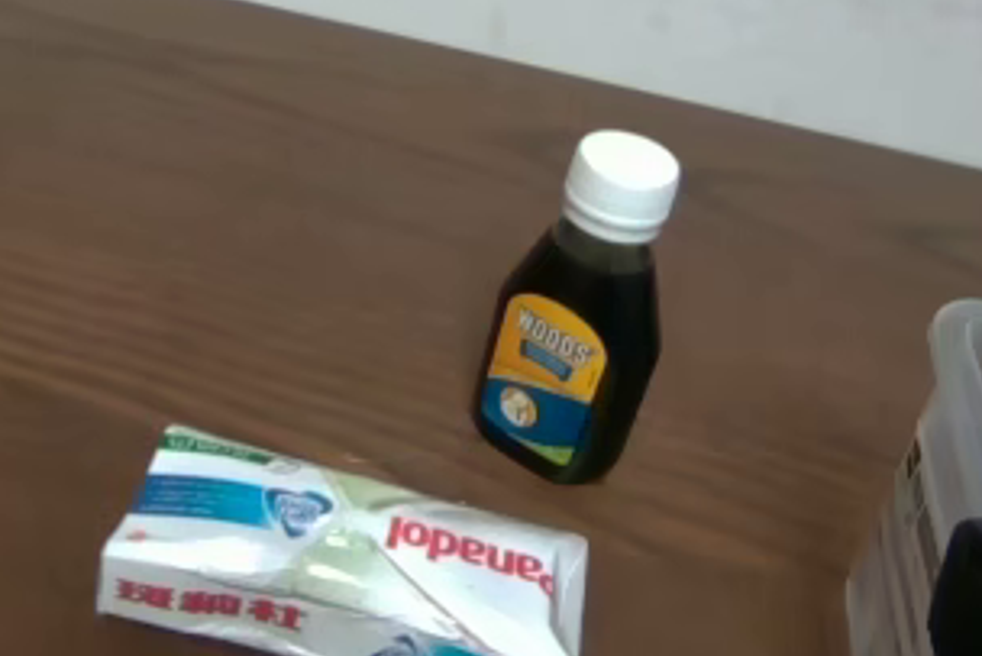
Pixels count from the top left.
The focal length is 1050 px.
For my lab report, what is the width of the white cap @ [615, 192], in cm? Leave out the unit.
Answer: 2.9
